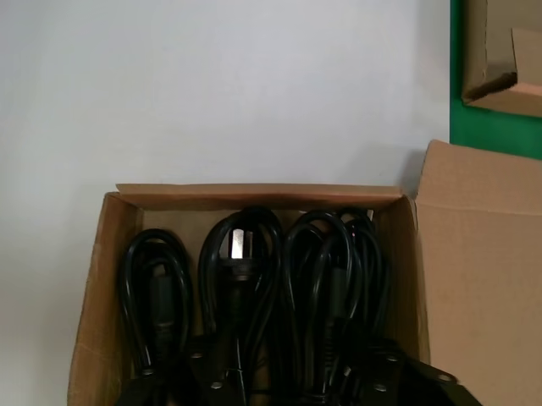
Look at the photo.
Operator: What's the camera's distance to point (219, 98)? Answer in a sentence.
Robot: It's roughly 262mm from the lens.
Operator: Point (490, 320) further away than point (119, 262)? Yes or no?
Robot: yes
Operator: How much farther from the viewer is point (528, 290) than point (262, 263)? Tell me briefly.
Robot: Estimated 43mm.
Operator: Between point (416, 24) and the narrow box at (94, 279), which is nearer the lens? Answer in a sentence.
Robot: Pretty sure it's the narrow box at (94, 279).
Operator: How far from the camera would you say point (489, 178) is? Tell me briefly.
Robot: 255mm from the camera.
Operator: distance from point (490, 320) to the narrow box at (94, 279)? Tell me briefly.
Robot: approx 272mm
